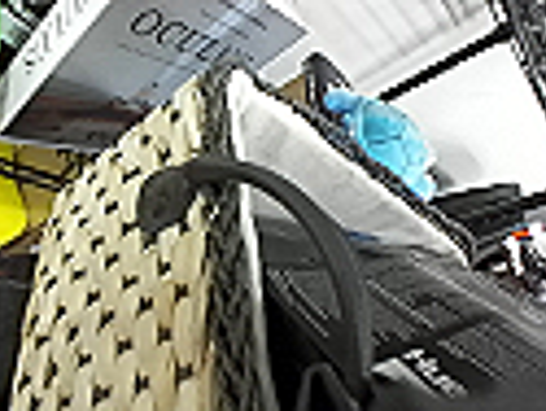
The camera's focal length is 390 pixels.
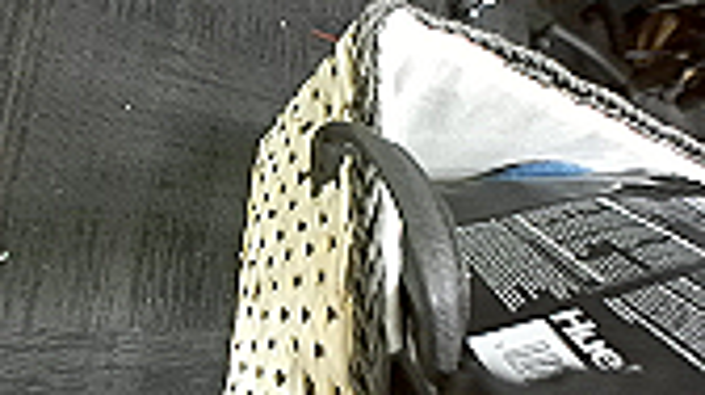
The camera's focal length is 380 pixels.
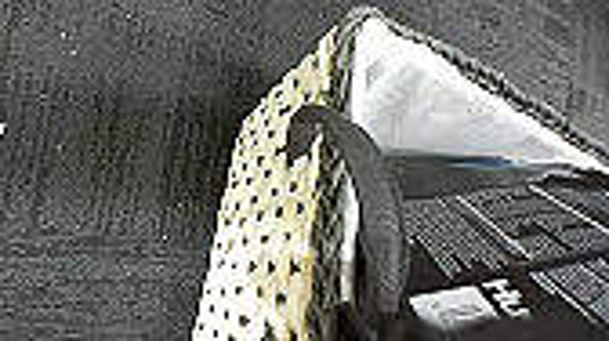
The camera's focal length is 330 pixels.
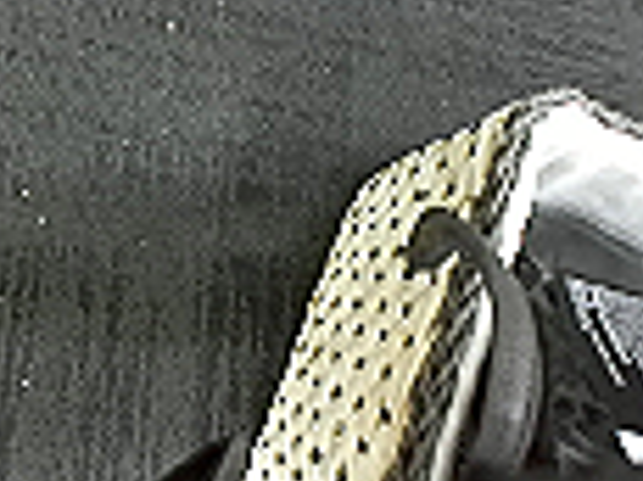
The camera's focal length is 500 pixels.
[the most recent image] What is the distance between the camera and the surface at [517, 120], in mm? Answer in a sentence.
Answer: The camera depth at the surface at [517, 120] is 211 millimetres.
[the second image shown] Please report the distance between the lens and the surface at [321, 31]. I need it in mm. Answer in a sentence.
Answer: Looking through the camera, the surface at [321, 31] is about 759 millimetres away.
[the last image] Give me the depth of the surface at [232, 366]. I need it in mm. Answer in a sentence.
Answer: The distance between the lens and the surface at [232, 366] is 324 millimetres.
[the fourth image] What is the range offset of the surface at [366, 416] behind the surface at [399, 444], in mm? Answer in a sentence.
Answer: The surface at [366, 416] sits deeper in the scene than the surface at [399, 444], by 31 millimetres.
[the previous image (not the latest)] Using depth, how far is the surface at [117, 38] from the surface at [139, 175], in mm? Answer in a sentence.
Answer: The vector from the surface at [117, 38] to the surface at [139, 175] has a length of 149 millimetres.
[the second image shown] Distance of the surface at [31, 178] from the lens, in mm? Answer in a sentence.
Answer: From the look of it, the surface at [31, 178] is 491 millimetres from the camera.
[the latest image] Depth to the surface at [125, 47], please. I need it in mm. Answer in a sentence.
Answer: The range from the camera to the surface at [125, 47] is 330 millimetres.
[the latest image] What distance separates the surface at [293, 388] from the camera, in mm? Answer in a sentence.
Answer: Looking through the camera, the surface at [293, 388] is about 303 millimetres away.
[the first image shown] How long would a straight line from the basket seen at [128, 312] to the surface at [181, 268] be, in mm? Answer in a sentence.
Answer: Taking depth into account, the basket seen at [128, 312] and the surface at [181, 268] are 34 millimetres apart.
